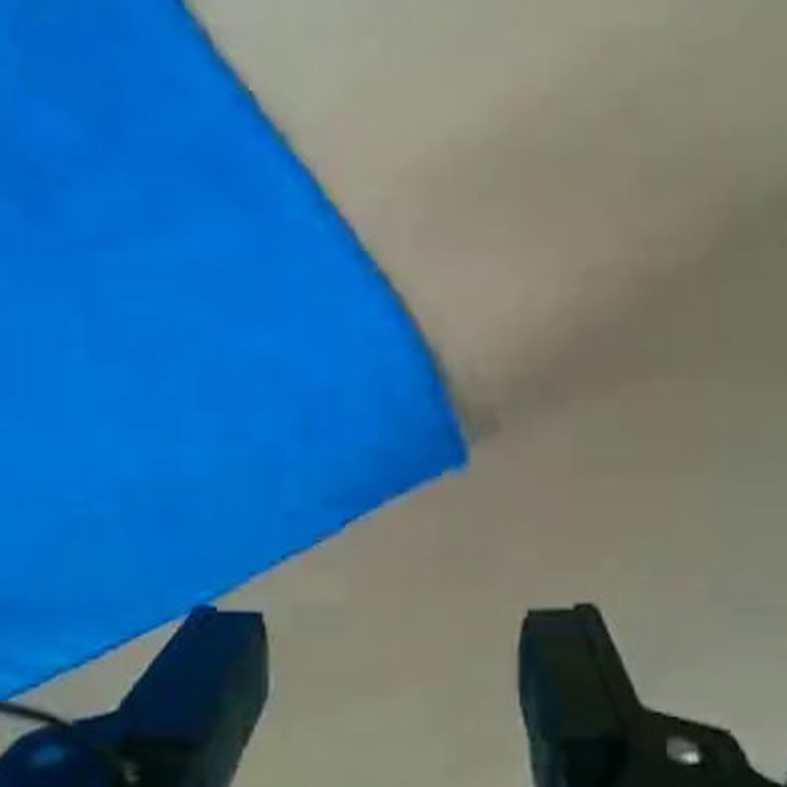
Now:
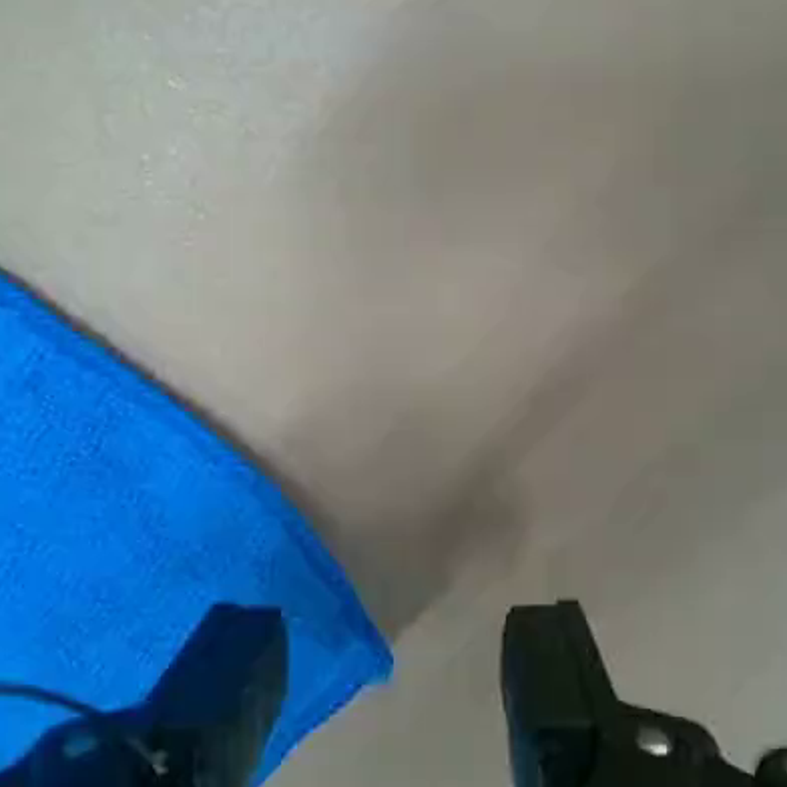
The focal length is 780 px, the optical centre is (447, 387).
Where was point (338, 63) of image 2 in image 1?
[548, 107]
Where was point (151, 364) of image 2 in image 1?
[373, 246]
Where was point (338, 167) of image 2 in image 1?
[527, 164]
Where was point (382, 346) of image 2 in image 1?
[515, 273]
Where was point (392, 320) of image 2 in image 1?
[526, 260]
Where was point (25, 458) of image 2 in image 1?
[272, 282]
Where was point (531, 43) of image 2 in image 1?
[655, 129]
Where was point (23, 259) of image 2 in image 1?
[320, 162]
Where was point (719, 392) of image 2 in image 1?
[694, 353]
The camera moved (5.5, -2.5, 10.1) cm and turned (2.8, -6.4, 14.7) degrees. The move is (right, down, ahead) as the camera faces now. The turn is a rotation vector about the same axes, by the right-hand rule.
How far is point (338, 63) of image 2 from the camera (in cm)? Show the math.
Match in image 1: (548, 107)
Lens distortion: small
With the camera's turn undone = (548, 107) rotated by (-2.8, 6.4, -14.7) degrees = (565, 118)
Disparity in x = 565 − 338 = 227 px
Pixels from centre = 565 − 447 = 118 px
Depth = (focal length × move right − pixels from centre × move ahead) / disparity = (780 × 5.5 − 118 × 10.1) / 227 = (4290 − 1191.8) / 227 = 3098.2 / 227 = 13.6 cm
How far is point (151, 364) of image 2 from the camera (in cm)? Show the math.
Match in image 1: (373, 246)
Lens distortion: small
With the camera's turn undone = (373, 246) rotated by (-2.8, 6.4, -14.7) degrees = (432, 297)
Disparity in x = 432 − 151 = 281 px
Pixels from centre = 432 − 447 = -15 px
Depth = (focal length × move right − pixels from centre × move ahead) / disparity = (780 × 5.5 − (-15) × 10.1) / 281 = (4290 − (-151.5)) / 281 = 4441.5 / 281 = 15.8 cm
